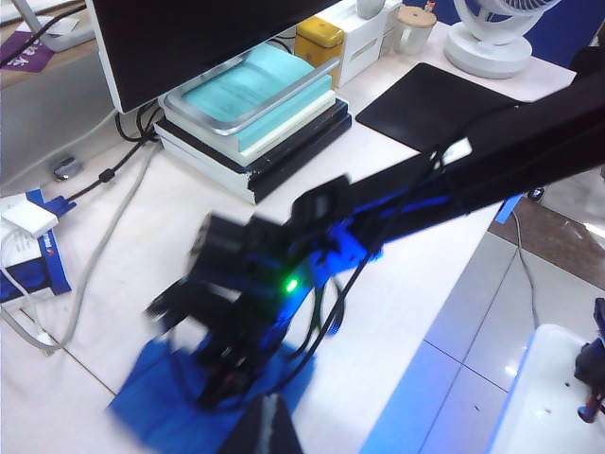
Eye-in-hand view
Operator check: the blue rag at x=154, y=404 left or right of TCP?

left

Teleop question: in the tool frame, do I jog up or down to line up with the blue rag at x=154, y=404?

down

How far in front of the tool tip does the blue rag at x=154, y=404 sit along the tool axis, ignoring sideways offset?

24.8 centimetres

